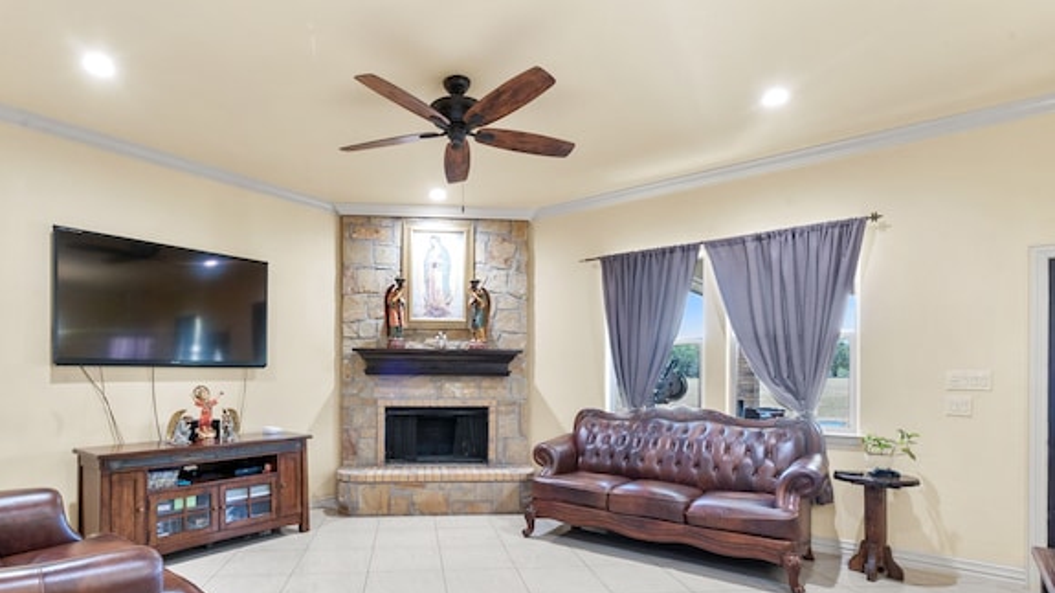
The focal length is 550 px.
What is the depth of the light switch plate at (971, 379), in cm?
358.2
